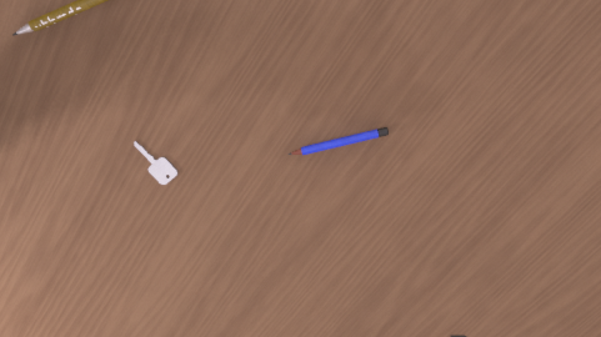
**Question:** The spot at <15, 220> further away than the pen at <341, 141>? Answer yes or no.
**Answer:** yes

**Question:** Checking: how far is the spot at <324, 165> from my camera right now? Tell me briefly.
**Answer:** Looks like 403 mm.

**Question:** Taking depth into account, what's the distance between the spot at <196, 204> and the key at <159, 166>? Tell me briefly.
**Answer:** Estimated: 55 mm.

